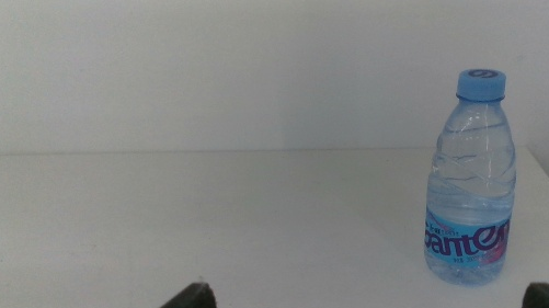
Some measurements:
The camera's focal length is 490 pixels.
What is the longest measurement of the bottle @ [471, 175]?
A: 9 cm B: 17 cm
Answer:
B
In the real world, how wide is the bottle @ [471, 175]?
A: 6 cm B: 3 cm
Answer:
A
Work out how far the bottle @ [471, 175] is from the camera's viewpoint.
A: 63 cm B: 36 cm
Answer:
B
